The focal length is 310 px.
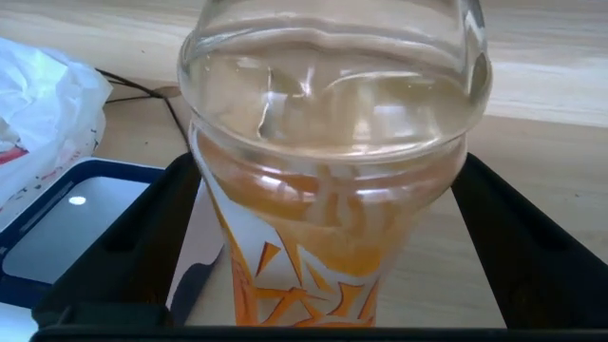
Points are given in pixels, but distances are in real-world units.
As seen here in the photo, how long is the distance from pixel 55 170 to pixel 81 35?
0.337 meters

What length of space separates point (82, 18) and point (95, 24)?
20 millimetres

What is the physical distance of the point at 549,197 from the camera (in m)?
0.298

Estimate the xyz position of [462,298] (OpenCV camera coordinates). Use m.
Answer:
(0.111, 0.087, 0.214)

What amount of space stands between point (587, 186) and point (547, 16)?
19.0cm

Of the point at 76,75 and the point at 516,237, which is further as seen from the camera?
the point at 76,75

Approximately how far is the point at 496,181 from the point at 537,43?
1.217ft

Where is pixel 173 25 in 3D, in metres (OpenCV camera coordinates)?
(-0.181, -0.210, 0.445)

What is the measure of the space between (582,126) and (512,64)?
132 millimetres

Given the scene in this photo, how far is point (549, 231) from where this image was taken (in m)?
0.081

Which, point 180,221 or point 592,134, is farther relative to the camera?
point 592,134

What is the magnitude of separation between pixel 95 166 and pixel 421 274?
0.776 feet

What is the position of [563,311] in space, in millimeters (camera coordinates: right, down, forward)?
(58, 31, 69)

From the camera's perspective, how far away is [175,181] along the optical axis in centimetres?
10.0

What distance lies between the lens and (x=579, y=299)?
6.7cm

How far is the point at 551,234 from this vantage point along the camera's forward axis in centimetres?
8.1

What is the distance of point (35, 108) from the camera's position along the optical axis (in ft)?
1.110

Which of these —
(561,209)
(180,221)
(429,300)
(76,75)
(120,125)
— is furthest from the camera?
(120,125)

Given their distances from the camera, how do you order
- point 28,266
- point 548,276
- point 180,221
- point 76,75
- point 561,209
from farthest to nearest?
point 76,75 > point 561,209 > point 28,266 > point 180,221 > point 548,276

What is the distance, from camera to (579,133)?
391 millimetres

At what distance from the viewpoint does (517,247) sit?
0.085m

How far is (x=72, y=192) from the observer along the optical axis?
0.190m

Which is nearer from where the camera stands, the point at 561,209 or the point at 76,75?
the point at 561,209
